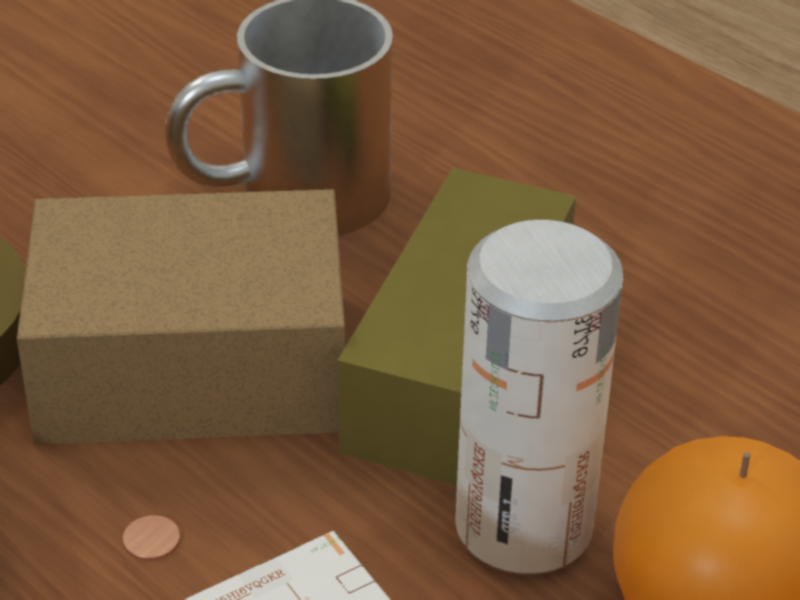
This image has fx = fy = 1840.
- Tell me how far into the scene the box located at (x=182, y=316) sits, measured from the camera. In centimetres, please. Tell me briefly.
- Somewhere near 71.7 cm.
- Let me know the depth of the point at (x=111, y=557). In centimetres, please. Tell me briefly.
- Roughly 69.9 cm from the viewpoint.
- What's the depth to the can located at (x=535, y=393)? In centimetres, please. Tell me briefly.
- I'd estimate 63.0 cm.
- Of the point at (x=533, y=282) and the mug located at (x=304, y=109), which lies nearer to the camera? Tell me briefly.
- It's the point at (x=533, y=282).
- As seen in the photo, which lies farther from the camera: the point at (x=375, y=111) or the coin located at (x=151, y=537)? Tell me briefly.
- I'd go with the point at (x=375, y=111).
